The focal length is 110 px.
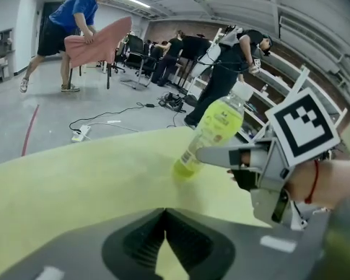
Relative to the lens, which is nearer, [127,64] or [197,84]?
[127,64]

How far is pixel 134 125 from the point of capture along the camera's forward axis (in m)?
1.050

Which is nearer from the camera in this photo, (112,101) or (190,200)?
(190,200)

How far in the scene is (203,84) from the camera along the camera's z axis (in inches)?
116.61

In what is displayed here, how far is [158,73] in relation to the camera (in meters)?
2.755

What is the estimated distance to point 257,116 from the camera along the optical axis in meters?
1.973

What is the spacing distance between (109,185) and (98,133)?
0.809 metres

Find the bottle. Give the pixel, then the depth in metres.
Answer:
[210,132], 0.174 metres

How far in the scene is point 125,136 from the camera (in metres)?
0.271

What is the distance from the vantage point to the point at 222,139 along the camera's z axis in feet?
0.570

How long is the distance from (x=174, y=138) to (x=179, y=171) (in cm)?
14.8

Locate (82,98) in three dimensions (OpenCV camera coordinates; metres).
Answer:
(-1.120, -0.557, 1.056)

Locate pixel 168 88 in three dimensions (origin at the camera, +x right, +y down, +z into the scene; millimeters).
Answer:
(-164, -1470, 2992)

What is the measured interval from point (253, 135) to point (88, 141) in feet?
9.146

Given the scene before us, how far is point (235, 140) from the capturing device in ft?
6.666

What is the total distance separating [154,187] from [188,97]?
2607 mm

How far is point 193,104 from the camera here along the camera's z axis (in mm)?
2507
